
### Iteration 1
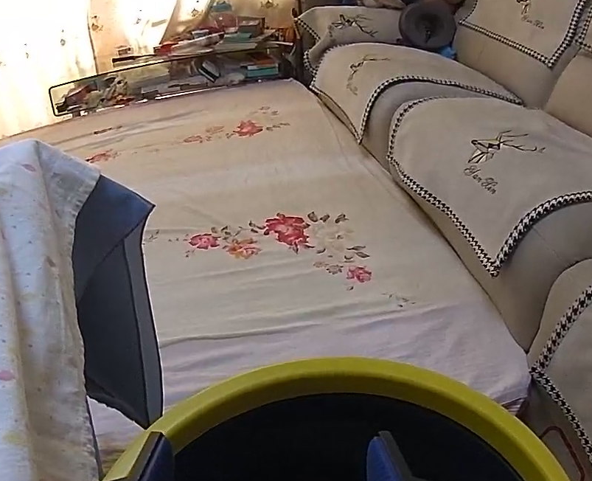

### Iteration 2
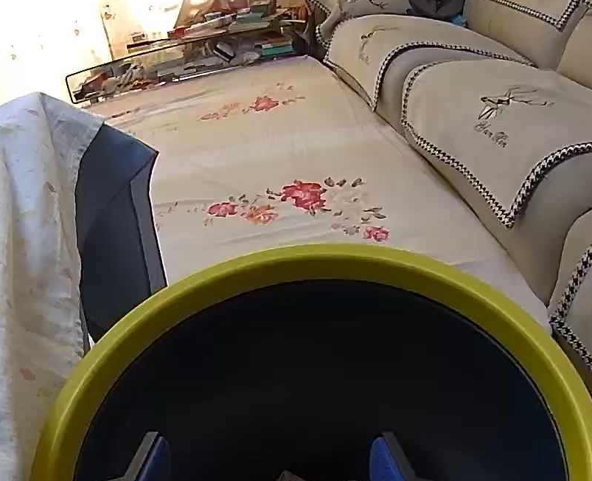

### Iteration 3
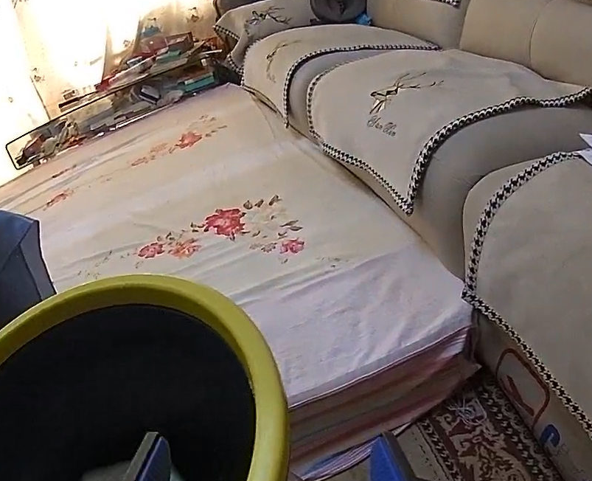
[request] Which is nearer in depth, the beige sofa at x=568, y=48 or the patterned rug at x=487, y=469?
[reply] The patterned rug.
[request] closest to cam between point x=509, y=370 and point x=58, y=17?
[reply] Point x=509, y=370.
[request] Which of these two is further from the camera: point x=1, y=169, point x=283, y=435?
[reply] Point x=1, y=169.
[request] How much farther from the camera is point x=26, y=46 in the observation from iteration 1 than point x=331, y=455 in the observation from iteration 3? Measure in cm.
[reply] 129.3 centimetres.
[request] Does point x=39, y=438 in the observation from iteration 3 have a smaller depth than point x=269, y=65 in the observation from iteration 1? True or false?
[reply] True.
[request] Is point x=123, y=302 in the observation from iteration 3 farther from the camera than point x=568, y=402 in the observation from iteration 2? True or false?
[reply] True.
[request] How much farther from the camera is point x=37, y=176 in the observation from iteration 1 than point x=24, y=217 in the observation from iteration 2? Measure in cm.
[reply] 5.2 centimetres.
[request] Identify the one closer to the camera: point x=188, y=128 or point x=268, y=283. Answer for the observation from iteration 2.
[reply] Point x=268, y=283.
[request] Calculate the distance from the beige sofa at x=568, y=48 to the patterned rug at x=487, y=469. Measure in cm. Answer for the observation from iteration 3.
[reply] 100.5 centimetres.
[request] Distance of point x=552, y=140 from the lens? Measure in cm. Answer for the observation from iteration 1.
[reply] 93.8 centimetres.
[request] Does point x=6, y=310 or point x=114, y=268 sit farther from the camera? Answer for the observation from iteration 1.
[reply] Point x=114, y=268.
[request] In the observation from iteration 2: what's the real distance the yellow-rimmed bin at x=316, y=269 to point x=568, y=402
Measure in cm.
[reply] 13.6 centimetres.
